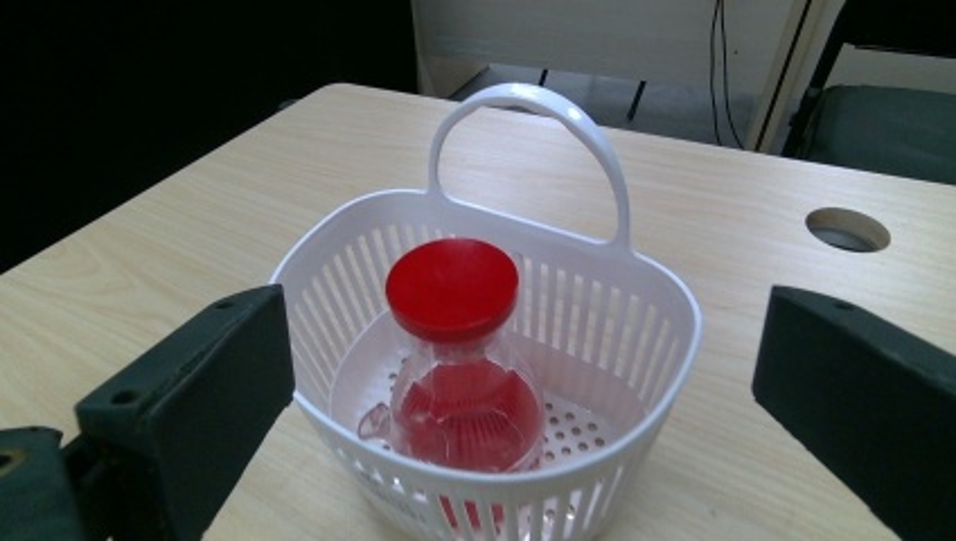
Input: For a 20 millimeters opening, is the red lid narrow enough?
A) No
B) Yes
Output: A) No
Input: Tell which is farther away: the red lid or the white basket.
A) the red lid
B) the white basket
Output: B) the white basket
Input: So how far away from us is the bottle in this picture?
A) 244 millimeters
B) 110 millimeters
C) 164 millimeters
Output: C) 164 millimeters
